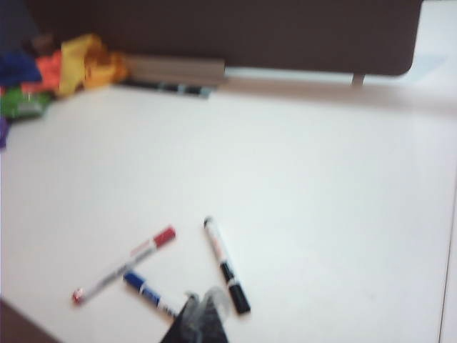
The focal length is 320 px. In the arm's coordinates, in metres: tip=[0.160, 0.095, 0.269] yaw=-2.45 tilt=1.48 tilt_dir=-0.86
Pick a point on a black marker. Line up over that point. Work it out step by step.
Black marker: pixel (226, 265)
Going straight down, the gripper lands: below the image
Gap right in the image ≈ -0.035 m
Gap up in the image ≈ 0.188 m
Image right, in the arm's axes = (cos(yaw), sin(yaw)) = (cos(-2.45), sin(-2.45)) = (-0.770, -0.638)
Image up, in the arm's axes = (-sin(yaw), cos(yaw)) = (0.638, -0.770)
Move = gap right · image right + gap up · image up = -0.035 · (-0.770, -0.638) + 0.188 · (0.638, -0.770) = (0.147, -0.122) m
New position = tip + move = (0.160, 0.095) + (0.147, -0.122) = (0.307, -0.027) m
Length of the move = √(0.147² + (-0.122)²) = 0.191 m
Lined up before the move (within 0.02 m)? 0.191 ≥ 0.02, so no
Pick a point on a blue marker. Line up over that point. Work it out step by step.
Blue marker: pixel (146, 290)
Going straight down, the gripper lands: below the image
Gap right in the image ≈ -0.127 m
Gap up in the image ≈ 0.161 m
Image right, in the arm's axes = (cos(yaw), sin(yaw)) = (cos(-2.45), sin(-2.45)) = (-0.770, -0.638)
Image up, in the arm's axes = (-sin(yaw), cos(yaw)) = (0.638, -0.770)
Move = gap right · image right + gap up · image up = -0.127 · (-0.770, -0.638) + 0.161 · (0.638, -0.770) = (0.201, -0.043) m
New position = tip + move = (0.160, 0.095) + (0.201, -0.043) = (0.361, 0.052) m
Length of the move = √(0.201² + (-0.043)²) = 0.206 m
Lined up before the move (within 0.02 m)? 0.206 ≥ 0.02, so no
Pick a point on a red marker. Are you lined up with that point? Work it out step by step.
Red marker: pixel (125, 265)
Going straight down, the gripper lands: below the image
Gap right in the image ≈ -0.165 m
Gap up in the image ≈ 0.200 m
Image right, in the arm's axes = (cos(yaw), sin(yaw)) = (cos(-2.45), sin(-2.45)) = (-0.770, -0.638)
Image up, in the arm's axes = (-sin(yaw), cos(yaw)) = (0.638, -0.770)
Move = gap right · image right + gap up · image up = -0.165 · (-0.770, -0.638) + 0.200 · (0.638, -0.770) = (0.255, -0.049) m
New position = tip + move = (0.160, 0.095) + (0.255, -0.049) = (0.415, 0.046) m
Length of the move = √(0.255² + (-0.049)²) = 0.260 m
Lined up (within 0.02 m)? 0.260 ≥ 0.02, so no
